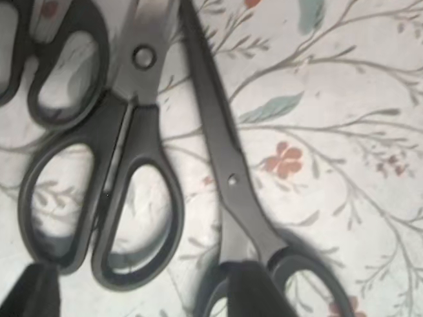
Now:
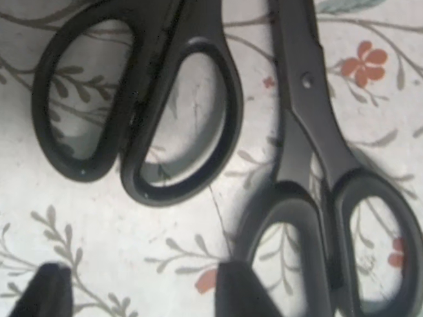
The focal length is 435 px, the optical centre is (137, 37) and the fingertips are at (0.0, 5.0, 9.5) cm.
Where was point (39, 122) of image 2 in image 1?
[25, 227]
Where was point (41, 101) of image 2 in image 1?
[25, 210]
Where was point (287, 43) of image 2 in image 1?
[214, 152]
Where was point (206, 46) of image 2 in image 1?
[150, 160]
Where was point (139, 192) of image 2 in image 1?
[107, 279]
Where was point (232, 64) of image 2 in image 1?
[171, 172]
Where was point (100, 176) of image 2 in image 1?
[77, 267]
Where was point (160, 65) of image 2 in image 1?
[116, 176]
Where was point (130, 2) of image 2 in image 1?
[89, 130]
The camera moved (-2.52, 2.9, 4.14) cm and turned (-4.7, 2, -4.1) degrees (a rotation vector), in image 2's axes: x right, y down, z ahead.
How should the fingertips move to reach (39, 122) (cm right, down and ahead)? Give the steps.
In image 1: (25, 227)
Lens distortion: small, but non-square pixels can throw off triangulation
Depth ≈ 13.7 cm
Right of the camera ≈ -3.1 cm
Down from the camera ≈ 2.5 cm
From the fingertips = (right, down, depth) - fingertips = (-3.1, 2.5, 13.7) - (0.0, 5.0, 9.5) = (-3.1, -2.5, 4.2) cm
If I closed now, would that point be between the fingertips? no
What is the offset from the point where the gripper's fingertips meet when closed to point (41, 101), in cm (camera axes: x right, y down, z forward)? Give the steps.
In image 1: (25, 210)
Lens distortion: small, but non-square pixels can throw off triangulation
Depth ≈ 13.7 cm
Right of the camera = (x - centre x) · depth / focal length = (41 - 137) · 13.7 / 435 = -3.0 cm
Down from the camera = (y - centre y) · depth / focal length = (101 - 37) · 13.7 / 435 = 2.0 cm
From the fingertips = (right, down, depth) - fingertips = (-3.0, 2.0, 13.7) - (0.0, 5.0, 9.5) = (-3.0, -3.0, 4.2) cm
If I closed now, would that point be between the fingertips? no
